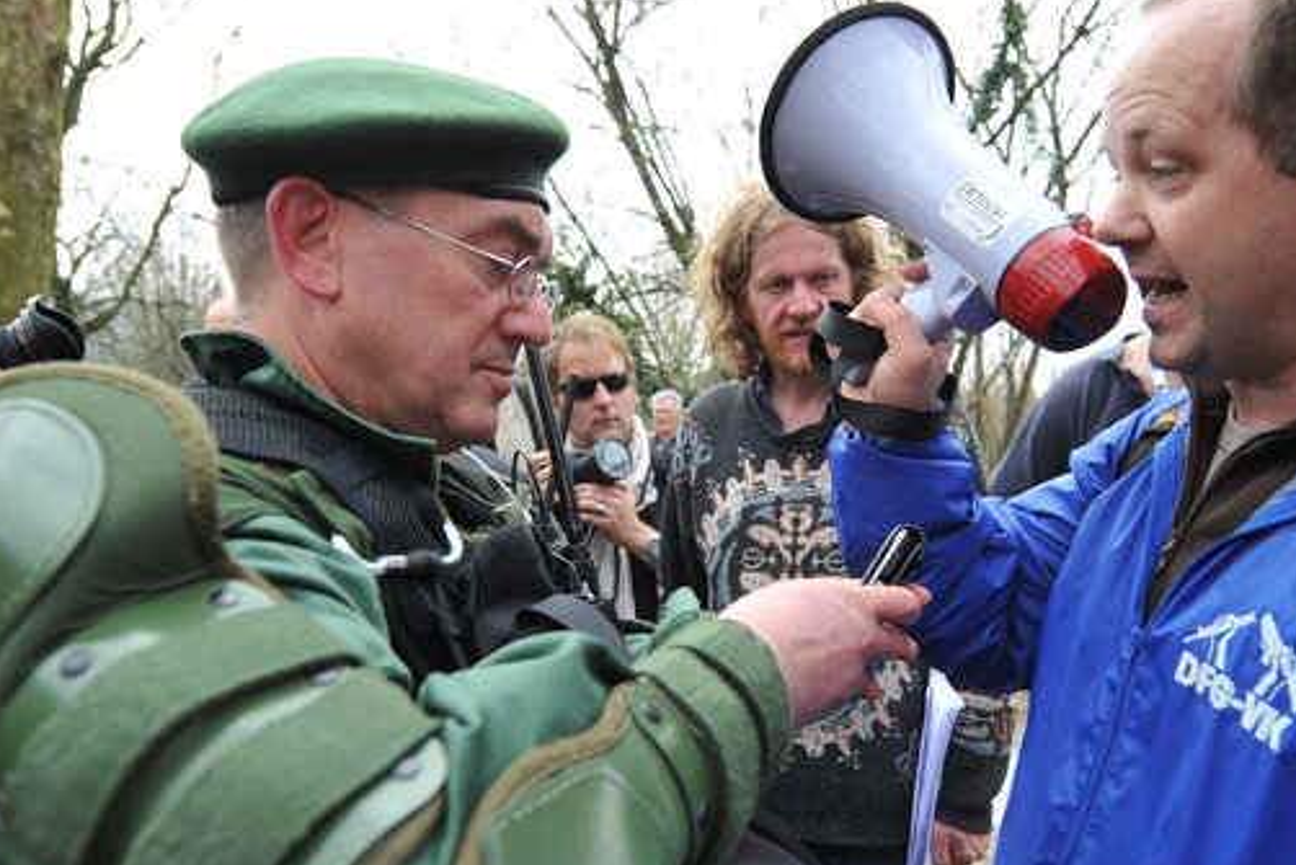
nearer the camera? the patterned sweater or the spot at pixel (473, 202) The spot at pixel (473, 202)
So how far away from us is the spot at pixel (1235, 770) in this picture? 1.03 meters
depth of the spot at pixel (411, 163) 1.16 meters
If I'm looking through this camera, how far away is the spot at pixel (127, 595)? 0.79 meters
